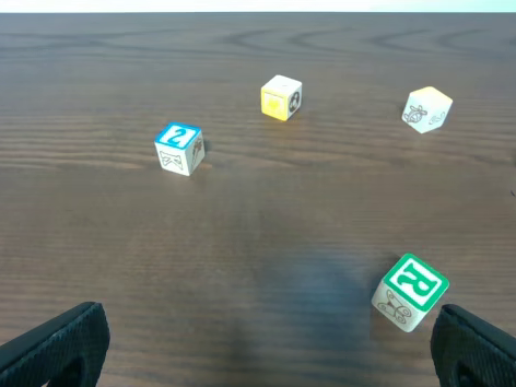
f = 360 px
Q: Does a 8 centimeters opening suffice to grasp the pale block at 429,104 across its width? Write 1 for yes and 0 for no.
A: 1
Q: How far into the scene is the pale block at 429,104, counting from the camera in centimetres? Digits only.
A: 33.0
